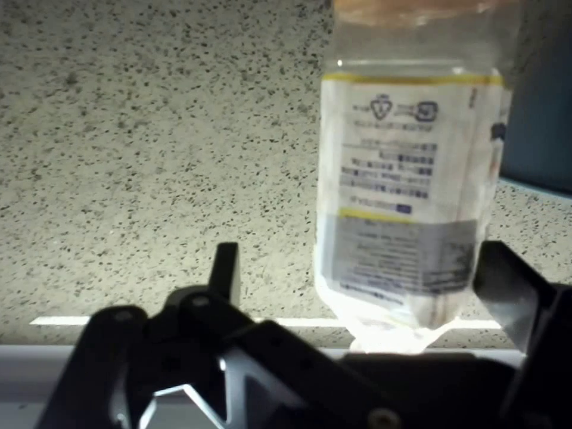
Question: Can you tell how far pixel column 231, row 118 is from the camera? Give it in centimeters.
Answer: 34.5 cm.

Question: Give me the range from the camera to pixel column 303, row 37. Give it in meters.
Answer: 0.331 m.

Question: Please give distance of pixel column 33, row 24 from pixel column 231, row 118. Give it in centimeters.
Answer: 16.1 cm.

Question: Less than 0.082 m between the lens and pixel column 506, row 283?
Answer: No.

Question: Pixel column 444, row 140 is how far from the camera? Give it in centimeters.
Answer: 12.4 cm.

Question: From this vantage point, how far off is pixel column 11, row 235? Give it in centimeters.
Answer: 36.4 cm.

